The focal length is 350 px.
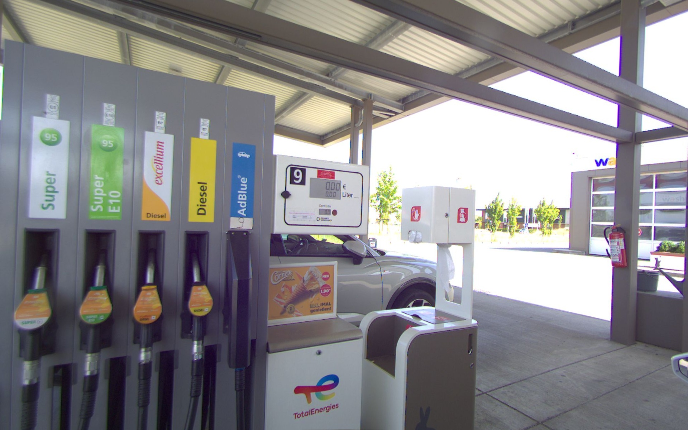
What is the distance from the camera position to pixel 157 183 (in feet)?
4.40

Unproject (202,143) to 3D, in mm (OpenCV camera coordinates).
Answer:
(-617, -303, 1511)

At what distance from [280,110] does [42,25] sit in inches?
34.4

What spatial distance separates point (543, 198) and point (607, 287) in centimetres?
4835

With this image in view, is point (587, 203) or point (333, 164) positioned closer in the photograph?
point (333, 164)

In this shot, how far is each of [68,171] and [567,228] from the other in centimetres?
1991

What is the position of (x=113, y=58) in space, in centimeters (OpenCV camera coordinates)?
(-86, -56, 130)

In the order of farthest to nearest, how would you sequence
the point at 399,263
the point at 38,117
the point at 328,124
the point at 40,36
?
the point at 399,263, the point at 328,124, the point at 40,36, the point at 38,117

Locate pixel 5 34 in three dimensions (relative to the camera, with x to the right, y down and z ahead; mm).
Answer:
(-1110, -574, 1150)

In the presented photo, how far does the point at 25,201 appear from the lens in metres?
1.13

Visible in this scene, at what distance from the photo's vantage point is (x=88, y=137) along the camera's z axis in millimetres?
1125

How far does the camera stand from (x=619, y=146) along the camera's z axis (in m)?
4.46

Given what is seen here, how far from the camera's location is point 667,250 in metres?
10.6

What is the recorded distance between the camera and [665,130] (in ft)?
13.4

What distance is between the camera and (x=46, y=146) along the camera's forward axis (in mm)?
1109

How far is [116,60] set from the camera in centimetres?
135

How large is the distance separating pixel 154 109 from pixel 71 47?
30cm

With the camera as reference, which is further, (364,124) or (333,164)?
(364,124)

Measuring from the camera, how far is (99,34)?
4.15 ft

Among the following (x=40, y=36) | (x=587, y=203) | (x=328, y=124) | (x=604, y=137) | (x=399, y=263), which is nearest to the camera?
(x=40, y=36)

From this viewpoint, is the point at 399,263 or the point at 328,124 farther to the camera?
the point at 399,263

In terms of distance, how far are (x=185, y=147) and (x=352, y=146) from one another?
937 centimetres

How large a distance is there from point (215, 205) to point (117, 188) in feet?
1.05
